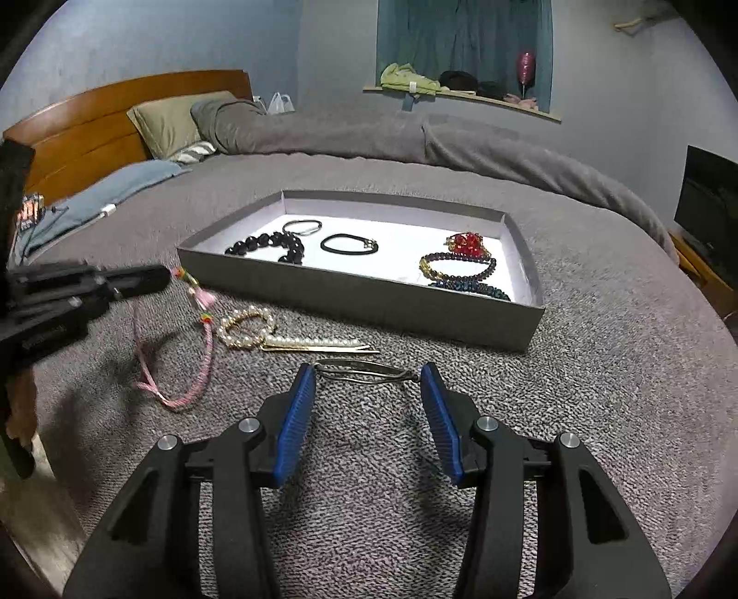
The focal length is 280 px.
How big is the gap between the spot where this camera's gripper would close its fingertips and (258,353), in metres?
0.072

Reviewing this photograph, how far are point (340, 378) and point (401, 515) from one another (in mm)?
80

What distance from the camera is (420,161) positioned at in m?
0.706

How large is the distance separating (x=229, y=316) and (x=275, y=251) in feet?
0.384

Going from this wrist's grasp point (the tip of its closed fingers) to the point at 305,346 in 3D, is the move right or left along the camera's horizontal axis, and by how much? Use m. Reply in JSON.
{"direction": "left", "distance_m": 0.036}

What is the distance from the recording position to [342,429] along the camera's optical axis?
13.2cm

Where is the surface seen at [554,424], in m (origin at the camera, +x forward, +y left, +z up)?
(0.121, -0.105, -0.068)

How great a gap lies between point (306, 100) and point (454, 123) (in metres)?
1.736

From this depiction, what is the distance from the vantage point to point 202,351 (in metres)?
0.160

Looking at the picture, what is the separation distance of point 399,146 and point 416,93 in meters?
1.619

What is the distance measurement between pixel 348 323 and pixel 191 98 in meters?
1.622

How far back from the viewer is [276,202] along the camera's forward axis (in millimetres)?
351

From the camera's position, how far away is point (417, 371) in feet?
0.503

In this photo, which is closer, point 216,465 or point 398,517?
point 216,465

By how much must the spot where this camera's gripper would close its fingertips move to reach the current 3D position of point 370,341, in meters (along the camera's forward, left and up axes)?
(0.042, -0.002, 0.013)

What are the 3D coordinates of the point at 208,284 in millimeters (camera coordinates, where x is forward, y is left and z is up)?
(219, 136, 15)

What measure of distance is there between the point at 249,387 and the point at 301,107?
2.742 metres

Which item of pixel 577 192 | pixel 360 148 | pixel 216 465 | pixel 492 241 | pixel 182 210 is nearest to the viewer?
pixel 216 465

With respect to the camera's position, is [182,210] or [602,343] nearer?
[602,343]

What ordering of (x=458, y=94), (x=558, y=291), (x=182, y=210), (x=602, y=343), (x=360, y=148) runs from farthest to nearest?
(x=458, y=94) → (x=360, y=148) → (x=182, y=210) → (x=558, y=291) → (x=602, y=343)

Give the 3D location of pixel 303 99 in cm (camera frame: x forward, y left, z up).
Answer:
(206.7, 56.4, 184.4)

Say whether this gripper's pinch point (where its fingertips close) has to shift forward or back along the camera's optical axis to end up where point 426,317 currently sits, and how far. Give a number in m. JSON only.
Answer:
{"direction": "forward", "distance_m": 0.040}

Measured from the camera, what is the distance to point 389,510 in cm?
10.2

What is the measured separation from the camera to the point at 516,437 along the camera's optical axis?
0.066 meters

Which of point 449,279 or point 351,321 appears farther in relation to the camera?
point 449,279

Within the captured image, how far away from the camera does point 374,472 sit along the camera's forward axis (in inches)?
4.57

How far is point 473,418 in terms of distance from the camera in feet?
0.263
